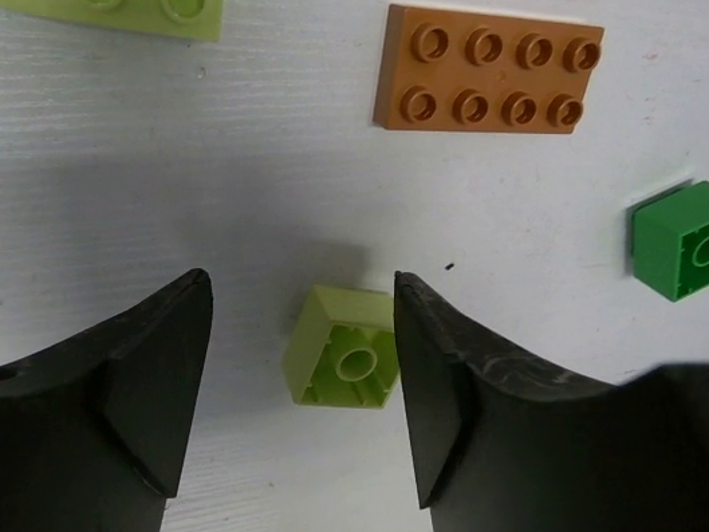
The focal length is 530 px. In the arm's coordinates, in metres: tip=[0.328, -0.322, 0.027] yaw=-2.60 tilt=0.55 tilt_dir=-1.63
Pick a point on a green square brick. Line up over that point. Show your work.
Green square brick: pixel (692, 233)
Going straight down, the gripper lands at: (287, 261)
Error right in the image ≈ 0.143 m
Error up in the image ≈ -0.003 m
Image right, in the arm's axes = (cos(yaw), sin(yaw)) = (cos(-2.60), sin(-2.60)) = (-0.857, -0.516)
Image up, in the arm's axes = (-sin(yaw), cos(yaw)) = (0.516, -0.857)
Move = error right × image right + error up × image up = 0.143 × (-0.857, -0.516) + (-0.003) × (0.516, -0.857) = (-0.124, -0.071) m
Goal = tip + move = (0.328, -0.322) + (-0.124, -0.071) = (0.204, -0.393) m
Length of the move = √((-0.124)² + (-0.071)²) = 0.143 m
Already lined up (within 0.02 m)? 0.143 ≥ 0.02, so no
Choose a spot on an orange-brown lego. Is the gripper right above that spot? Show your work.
Orange-brown lego: pixel (461, 71)
Going straight down, the gripper lands at: (287, 261)
Error right in the image ≈ 0.046 m
Error up in the image ≈ 0.057 m
Image right, in the arm's axes = (cos(yaw), sin(yaw)) = (cos(-2.60), sin(-2.60)) = (-0.857, -0.516)
Image up, in the arm's axes = (-sin(yaw), cos(yaw)) = (0.516, -0.857)
Move = error right × image right + error up × image up = 0.046 × (-0.857, -0.516) + 0.057 × (0.516, -0.857) = (-0.010, -0.073) m
Goal = tip + move = (0.328, -0.322) + (-0.010, -0.073) = (0.318, -0.395) m
Length of the move = √((-0.010)² + (-0.073)²) = 0.074 m
Lined up (within 0.02 m)? 0.074 ≥ 0.02, so no
